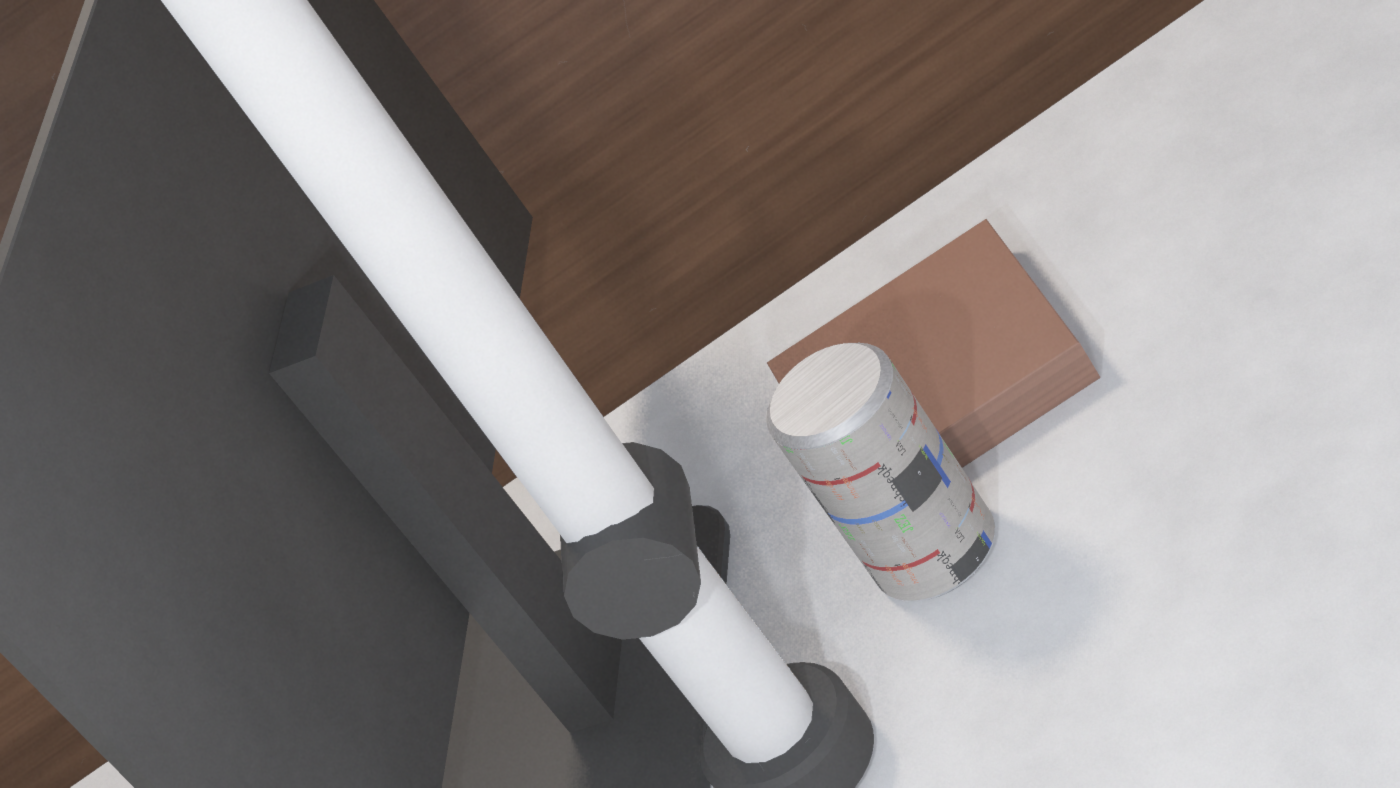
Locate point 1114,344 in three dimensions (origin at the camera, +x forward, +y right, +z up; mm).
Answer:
(1582, 209, 25)

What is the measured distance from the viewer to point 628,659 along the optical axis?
1585 mm

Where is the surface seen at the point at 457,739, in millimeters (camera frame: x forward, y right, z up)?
(1608, -124, -177)

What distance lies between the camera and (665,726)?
5.041 ft

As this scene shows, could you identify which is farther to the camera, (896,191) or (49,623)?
(896,191)

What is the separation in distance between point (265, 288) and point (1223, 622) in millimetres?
460

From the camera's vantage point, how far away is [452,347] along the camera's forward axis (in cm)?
128.3

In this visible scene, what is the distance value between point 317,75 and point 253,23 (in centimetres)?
3.5

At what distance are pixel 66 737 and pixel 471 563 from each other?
0.597 metres

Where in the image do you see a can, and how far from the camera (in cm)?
(881, 471), 146.2 cm

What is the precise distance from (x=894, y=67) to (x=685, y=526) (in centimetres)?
64.0

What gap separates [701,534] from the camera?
1.624 m

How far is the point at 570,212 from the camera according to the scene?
75.49 inches

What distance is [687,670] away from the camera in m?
1.408

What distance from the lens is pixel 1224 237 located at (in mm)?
1597

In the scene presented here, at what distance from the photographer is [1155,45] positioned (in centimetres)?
173.7

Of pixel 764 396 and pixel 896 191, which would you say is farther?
pixel 896 191

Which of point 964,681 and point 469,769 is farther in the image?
point 469,769
